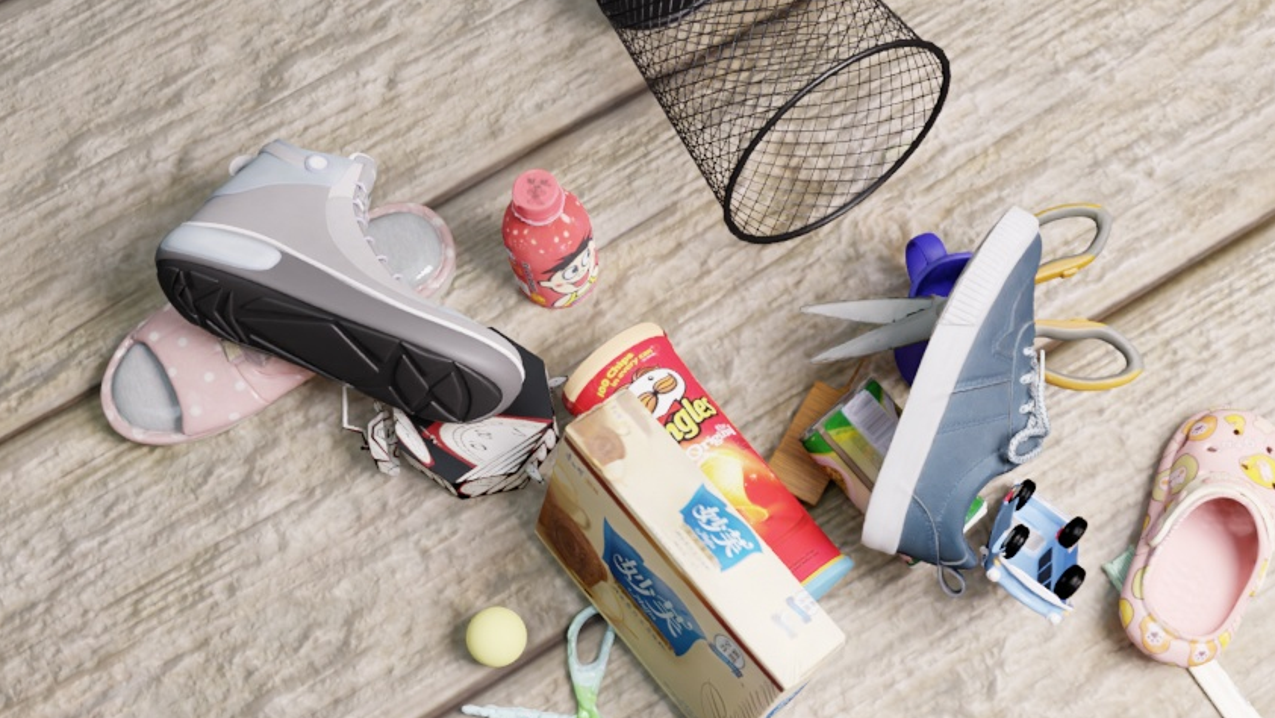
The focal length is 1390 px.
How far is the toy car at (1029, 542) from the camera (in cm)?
89.9
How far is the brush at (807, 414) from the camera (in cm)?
98.0
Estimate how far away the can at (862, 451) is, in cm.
93.2
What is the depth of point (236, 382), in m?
0.959
